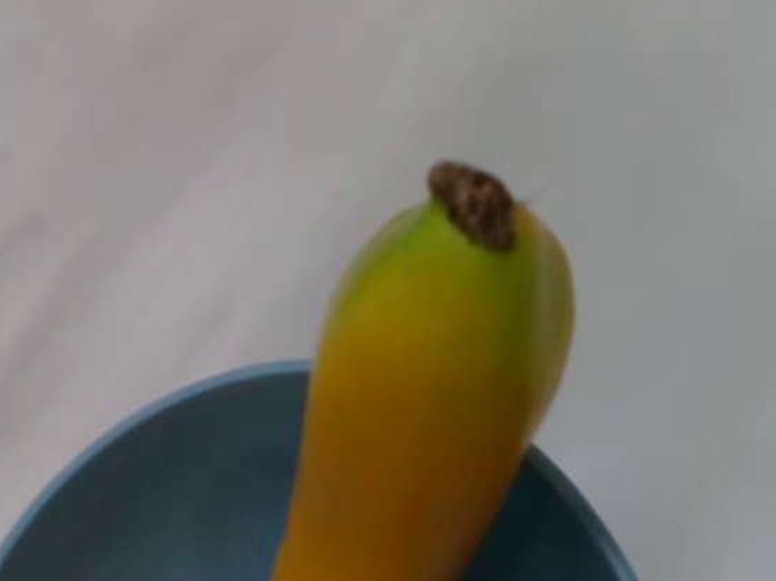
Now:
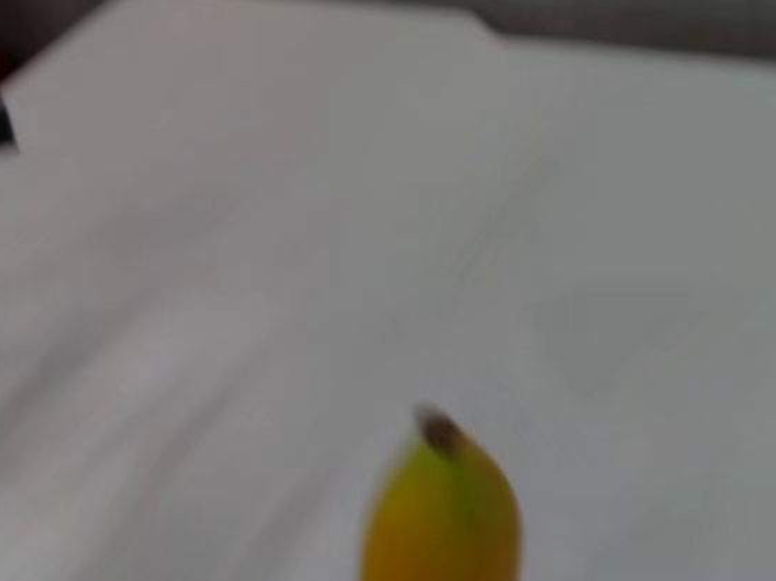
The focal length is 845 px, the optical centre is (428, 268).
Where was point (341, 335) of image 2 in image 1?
[271, 236]
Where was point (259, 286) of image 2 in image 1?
[173, 182]
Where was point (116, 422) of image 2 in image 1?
[37, 355]
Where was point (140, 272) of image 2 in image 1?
[36, 174]
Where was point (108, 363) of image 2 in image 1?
[17, 287]
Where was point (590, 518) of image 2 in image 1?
[558, 427]
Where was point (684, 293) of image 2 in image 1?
[647, 158]
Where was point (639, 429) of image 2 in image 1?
[605, 322]
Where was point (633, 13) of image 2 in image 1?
out of view
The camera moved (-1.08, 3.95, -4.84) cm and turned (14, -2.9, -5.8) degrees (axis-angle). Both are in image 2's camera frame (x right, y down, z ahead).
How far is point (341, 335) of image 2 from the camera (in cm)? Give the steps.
Same point in image 1: (271, 236)
Lens distortion: small
Without the rotation = (271, 236) rotated by (-14, 2.9, 5.8) degrees = (306, 430)
Parallax in y = 430 − 335 = 95 px
Pixels from centre = 430 − 268 = 162 px
Depth = (focal length × move down − pixels from centre × move ahead) ÷ parallax = (845 × 3.95 − 162 × (-4.84)) ÷ 95 = (3337.75 − (-784.08)) ÷ 95 = 4121.83 ÷ 95 = 43.4 cm
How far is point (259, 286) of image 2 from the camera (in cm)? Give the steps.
Same point in image 1: (173, 182)
Lens distortion: small
Without the rotation = (173, 182) rotated by (-14, 2.9, 5.8) degrees = (218, 366)
Parallax in y = 366 − 286 = 80 px
Pixels from centre = 366 − 268 = 98 px
Depth = (focal length × move down − pixels from centre × move ahead) ÷ parallax = (845 × 3.95 − 98 × (-4.84)) ÷ 80 = (3337.75 − (-474.32)) ÷ 80 = 3812.07 ÷ 80 = 47.7 cm
